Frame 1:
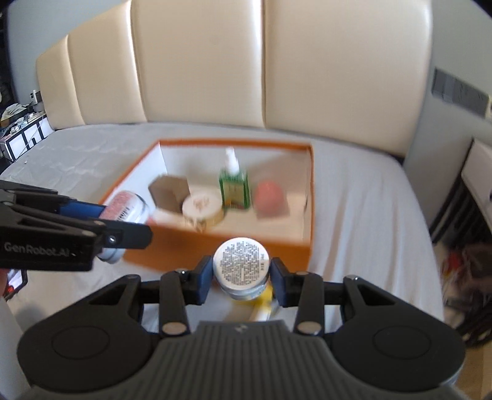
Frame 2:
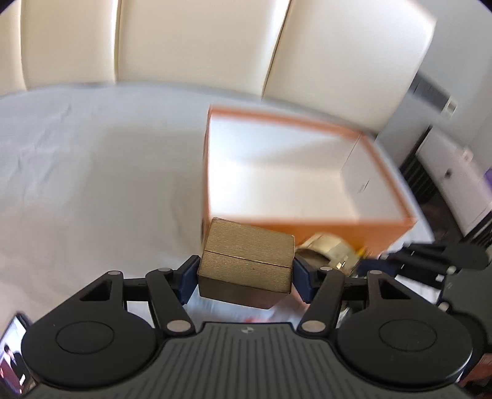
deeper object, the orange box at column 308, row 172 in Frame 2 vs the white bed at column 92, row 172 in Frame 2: The orange box.
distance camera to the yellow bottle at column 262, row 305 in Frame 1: 265 mm.
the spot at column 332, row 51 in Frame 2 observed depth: 491 mm.
